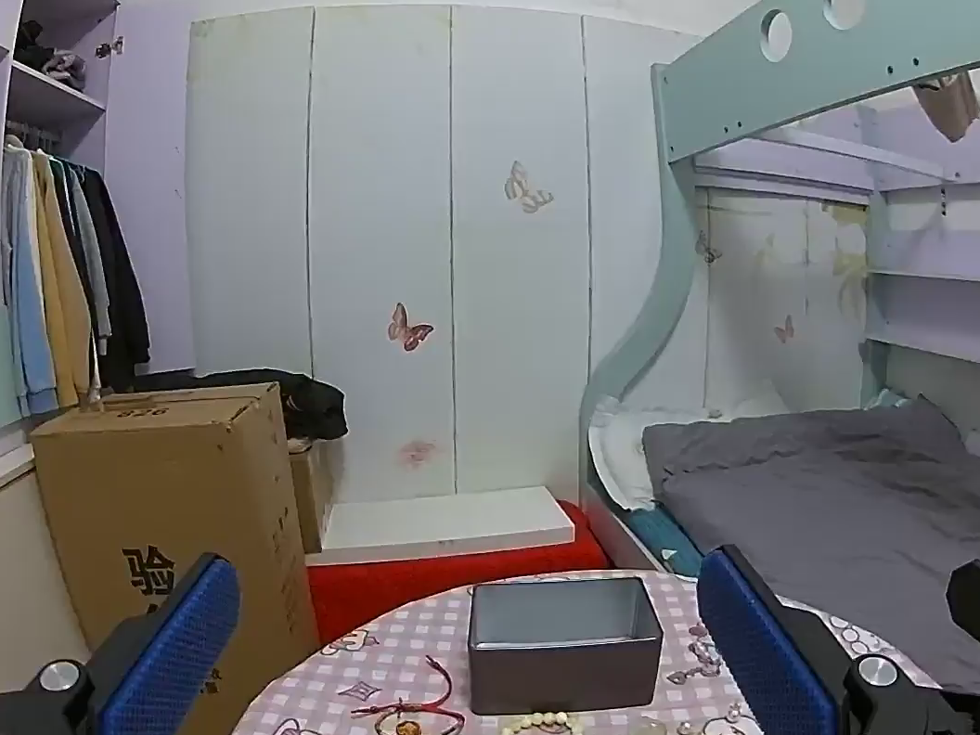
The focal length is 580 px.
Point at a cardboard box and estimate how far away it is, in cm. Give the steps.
Position in the image: (308, 454)
Opposite edges: (309, 440), (319, 551)
Size in pixels = √((319 - 309)² + (551 - 440)²) = 111 px
True size ≈ 27.2 cm
Distance from the camera = focal length · true size / size in pixels = 580 · 27.2 / 111 = 142.1 cm
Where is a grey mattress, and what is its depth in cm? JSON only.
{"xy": [855, 513], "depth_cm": 102.9}
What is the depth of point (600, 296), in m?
1.623
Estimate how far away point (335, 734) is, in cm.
36.2
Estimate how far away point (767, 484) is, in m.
1.229
